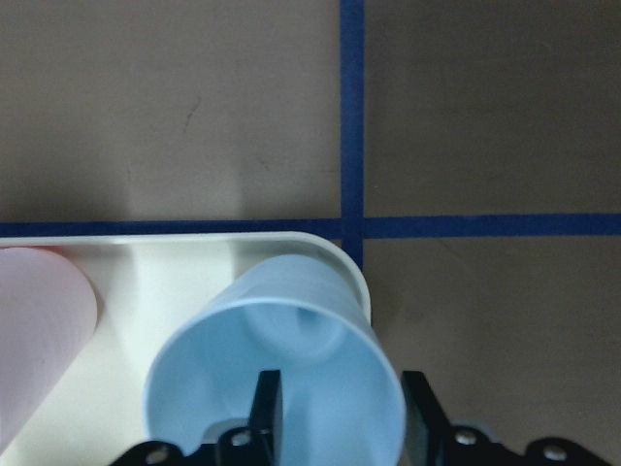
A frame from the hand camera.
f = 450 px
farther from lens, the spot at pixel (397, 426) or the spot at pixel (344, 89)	spot at pixel (344, 89)
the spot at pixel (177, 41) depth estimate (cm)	19.8
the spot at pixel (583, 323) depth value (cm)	21.6
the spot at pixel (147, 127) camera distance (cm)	20.7
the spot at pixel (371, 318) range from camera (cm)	22.1
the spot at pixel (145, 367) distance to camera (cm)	23.3
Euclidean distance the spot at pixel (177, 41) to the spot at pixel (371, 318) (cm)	15.7
